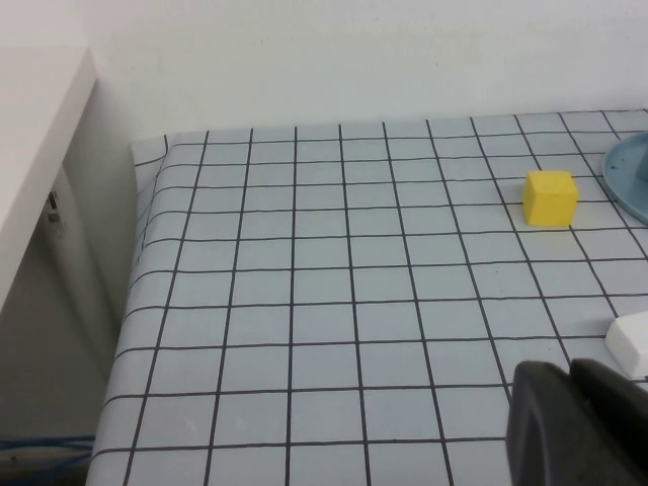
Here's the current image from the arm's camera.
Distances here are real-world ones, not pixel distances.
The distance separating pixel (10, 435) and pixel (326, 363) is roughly 82.8 cm.
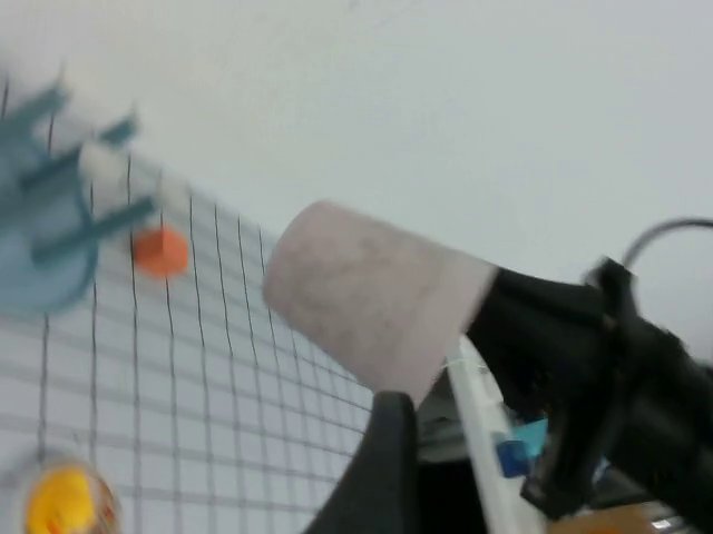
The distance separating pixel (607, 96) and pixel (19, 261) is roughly 63.1 cm.
